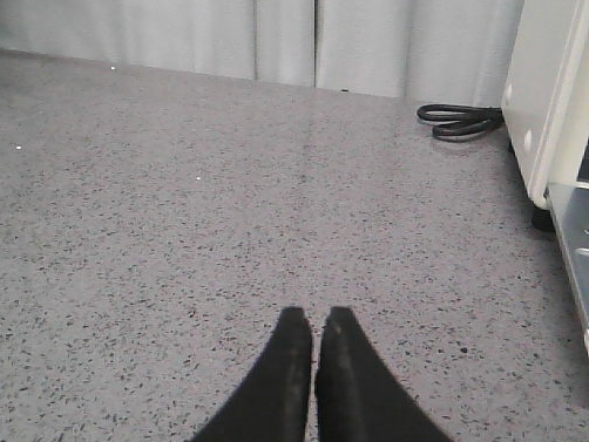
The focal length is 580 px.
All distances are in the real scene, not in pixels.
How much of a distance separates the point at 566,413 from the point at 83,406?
0.687 ft

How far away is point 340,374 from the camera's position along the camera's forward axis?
87 mm

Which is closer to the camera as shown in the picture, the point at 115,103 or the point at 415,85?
the point at 115,103

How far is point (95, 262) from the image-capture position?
0.35 m

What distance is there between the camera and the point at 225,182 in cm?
44.5

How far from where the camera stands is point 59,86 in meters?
0.62

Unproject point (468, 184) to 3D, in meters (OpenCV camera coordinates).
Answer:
(0.141, -0.029, 0.462)

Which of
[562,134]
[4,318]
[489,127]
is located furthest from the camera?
[489,127]

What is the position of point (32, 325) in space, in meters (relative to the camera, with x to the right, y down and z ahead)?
(-0.129, 0.051, 0.298)

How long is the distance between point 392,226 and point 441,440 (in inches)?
13.01

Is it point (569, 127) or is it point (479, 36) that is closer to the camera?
point (569, 127)

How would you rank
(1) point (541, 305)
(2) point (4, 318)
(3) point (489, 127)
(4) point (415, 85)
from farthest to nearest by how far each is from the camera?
1. (4) point (415, 85)
2. (3) point (489, 127)
3. (1) point (541, 305)
4. (2) point (4, 318)

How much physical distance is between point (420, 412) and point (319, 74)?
618 millimetres

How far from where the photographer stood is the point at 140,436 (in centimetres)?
24.3

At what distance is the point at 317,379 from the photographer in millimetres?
105

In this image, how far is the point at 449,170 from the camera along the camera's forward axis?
0.48 meters

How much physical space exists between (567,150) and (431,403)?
191 millimetres

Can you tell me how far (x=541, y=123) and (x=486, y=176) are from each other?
0.364 feet

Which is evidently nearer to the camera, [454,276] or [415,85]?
[454,276]

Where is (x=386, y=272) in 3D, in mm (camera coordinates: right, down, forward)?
(56, 31, 350)

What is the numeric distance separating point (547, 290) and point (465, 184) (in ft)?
0.46

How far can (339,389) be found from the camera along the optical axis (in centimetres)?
8.4

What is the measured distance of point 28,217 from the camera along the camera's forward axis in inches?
15.26
